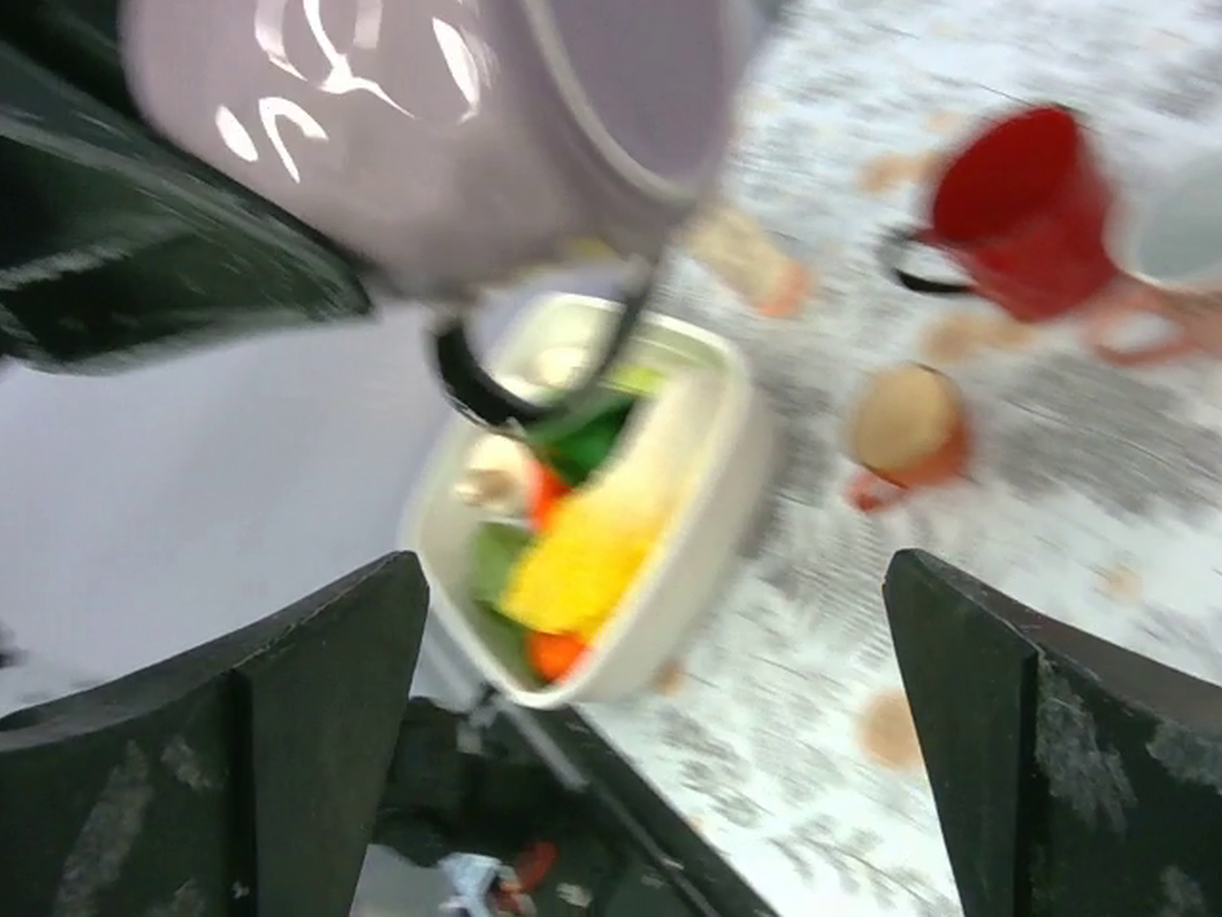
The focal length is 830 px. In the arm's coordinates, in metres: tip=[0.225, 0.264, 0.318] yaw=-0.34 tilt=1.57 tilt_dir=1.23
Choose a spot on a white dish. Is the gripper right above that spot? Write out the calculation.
White dish: at (711, 535)
Going straight down, the gripper lands at: (1204, 872)
Offset right in the picture ≈ -0.185 m
Offset up in the picture ≈ 0.216 m
Picture right, in the arm's axes = (cos(yaw), sin(yaw)) = (cos(-0.34), sin(-0.34)) = (0.943, -0.333)
Picture up, in the arm's axes = (-sin(yaw), cos(yaw)) = (0.333, 0.943)
Move = offset right * picture right + offset up * picture up = -0.185 * (0.943, -0.333) + 0.216 * (0.333, 0.943) = (-0.103, 0.265) m
Target = tip + move = (0.225, 0.264) + (-0.103, 0.265) = (0.122, 0.529) m
Length of the move = sqrt((-0.103)^2 + 0.265^2) = 0.284 m
Lined up (within 0.02 m)? 0.284 >= 0.02, so no
